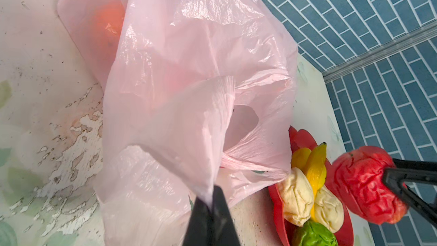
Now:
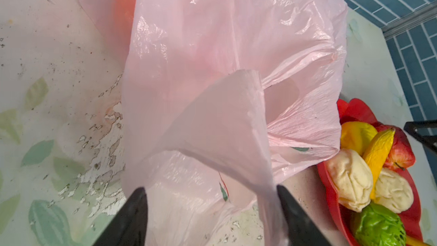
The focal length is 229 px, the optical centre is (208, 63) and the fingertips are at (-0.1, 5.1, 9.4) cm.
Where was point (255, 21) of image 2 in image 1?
[226, 46]
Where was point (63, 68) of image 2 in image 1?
[31, 73]
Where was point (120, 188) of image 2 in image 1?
[80, 205]
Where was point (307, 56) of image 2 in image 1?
[269, 76]
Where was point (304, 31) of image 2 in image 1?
[266, 60]
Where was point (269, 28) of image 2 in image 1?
[237, 53]
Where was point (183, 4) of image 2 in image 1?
[164, 24]
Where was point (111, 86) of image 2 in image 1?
[80, 98]
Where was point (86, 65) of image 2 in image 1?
[56, 74]
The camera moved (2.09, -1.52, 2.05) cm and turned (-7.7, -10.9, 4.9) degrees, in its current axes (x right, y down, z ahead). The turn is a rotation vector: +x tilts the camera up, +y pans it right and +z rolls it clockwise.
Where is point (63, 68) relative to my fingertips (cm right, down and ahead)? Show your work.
In image 1: (31, 73)
Lens distortion: small
With the camera's turn undone = (31, 73) rotated by (7.7, 10.9, -4.9) degrees = (92, 54)
Shift in x = 92 - 63 = 29 px
Pixels from centre = 92 - 208 = -116 px
Depth = (focal length × move right - pixels from centre × move ahead) / shift = (229 × 2.09 - (-116) × 2.05) / 29 = (478.61 - (-237.8)) / 29 = 716.41 / 29 = 24.7 cm
Right of the camera ≈ -15.7 cm
Down from the camera ≈ 0.4 cm
From the fingertips = (right, down, depth) - fingertips = (-15.7, 0.4, 24.7) - (-0.1, 5.1, 9.4) = (-15.6, -4.7, 15.3) cm
Is that point where the fingertips would close? no
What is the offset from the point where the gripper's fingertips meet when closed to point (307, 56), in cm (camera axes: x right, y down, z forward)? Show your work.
In image 1: (269, 76)
Lens distortion: small, but non-square pixels can throw off triangulation
Estimated depth ≈ 25.6 cm
Right of the camera = (x - centre x) × depth / focal length = (307 - 208) × 25.6 / 229 = 11.1 cm
Down from the camera = (y - centre y) × depth / focal length = (56 - 63) × 25.6 / 229 = -0.8 cm
From the fingertips = (right, down, depth) - fingertips = (11.1, -0.8, 25.6) - (-0.1, 5.1, 9.4) = (11.2, -5.9, 16.2) cm
Is that point where the fingertips would close? no
